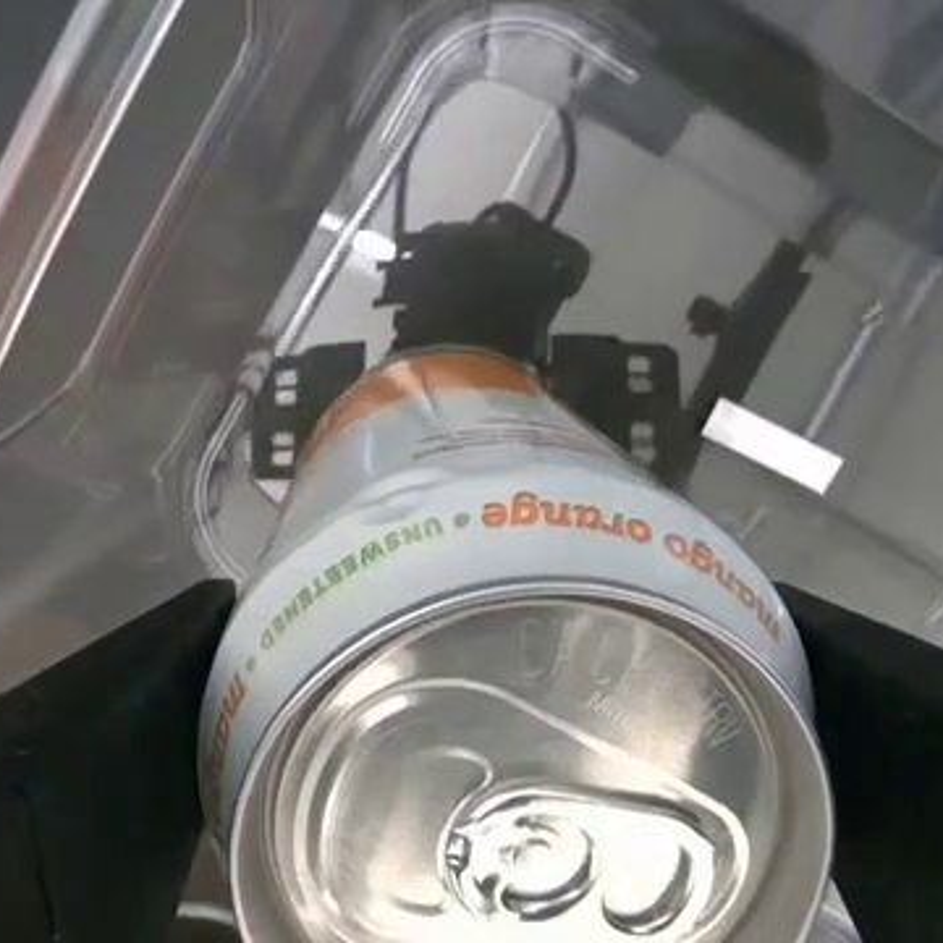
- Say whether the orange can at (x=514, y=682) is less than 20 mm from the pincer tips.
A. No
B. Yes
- A
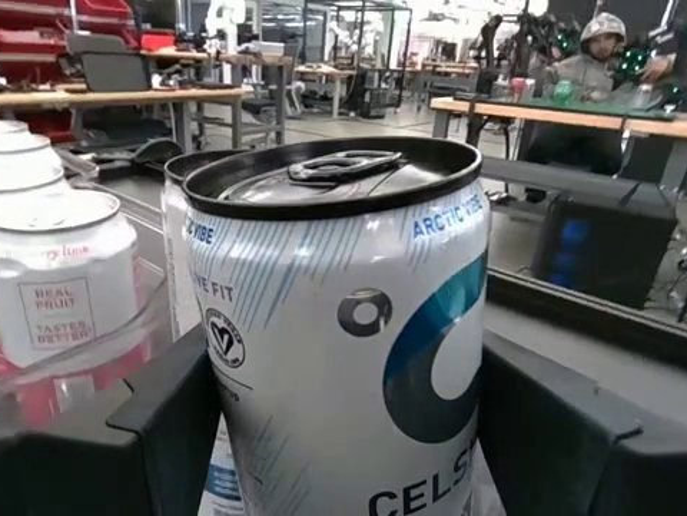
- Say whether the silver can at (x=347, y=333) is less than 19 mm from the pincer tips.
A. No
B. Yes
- A
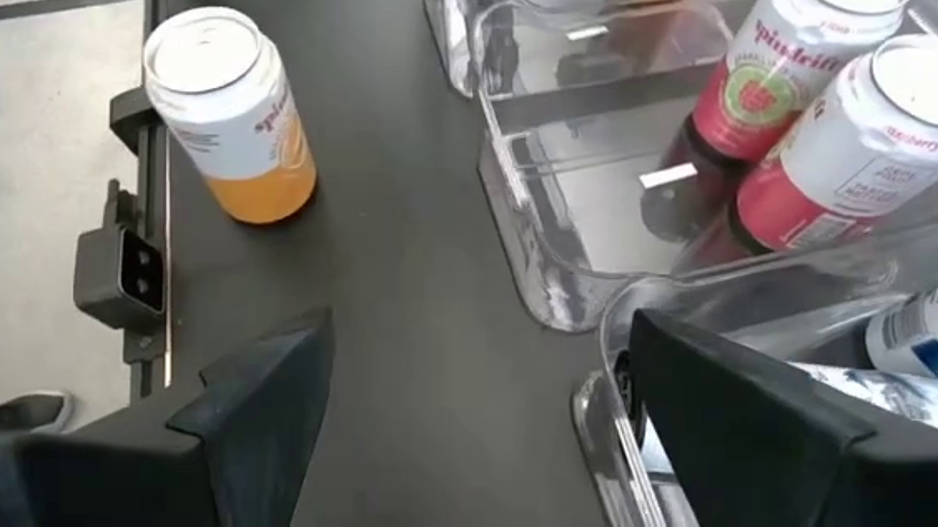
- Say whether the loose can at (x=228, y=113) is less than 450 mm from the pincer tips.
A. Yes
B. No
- A
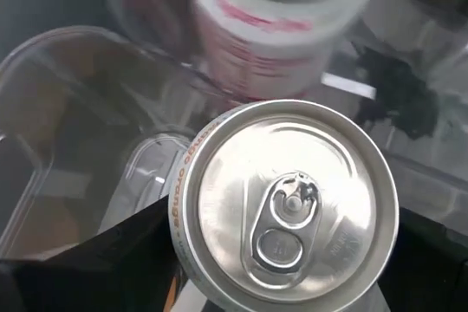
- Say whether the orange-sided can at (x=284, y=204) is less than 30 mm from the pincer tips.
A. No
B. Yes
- A
